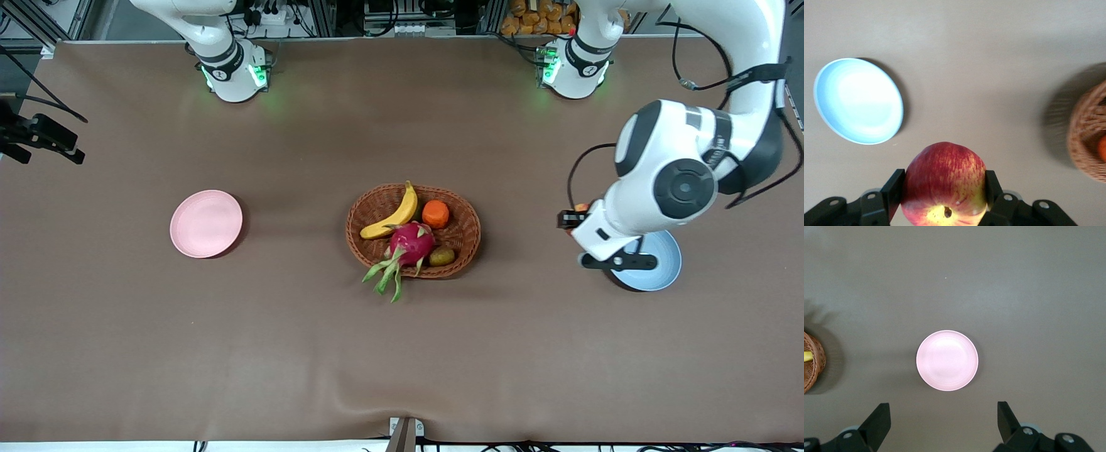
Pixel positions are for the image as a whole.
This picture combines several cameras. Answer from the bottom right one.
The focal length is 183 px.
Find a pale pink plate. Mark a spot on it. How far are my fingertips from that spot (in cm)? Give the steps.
Where the fingertips would meet: at (944, 406), depth ≈ 16.4 cm
Pale pink plate: at (947, 359), depth ≈ 59.5 cm
Forward = object depth − fingertip depth = 59.5 − 16.4 = 43.1 cm
Right of the fingertips ≈ -1.8 cm
Down from the fingertips ≈ 0.6 cm
Straight-line distance = √(forward² + right² + down²) = √(43.1² + (-1.8)² + 0.6²) = 43.1 cm
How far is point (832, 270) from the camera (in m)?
0.585
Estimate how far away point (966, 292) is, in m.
0.577
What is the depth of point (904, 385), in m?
0.612
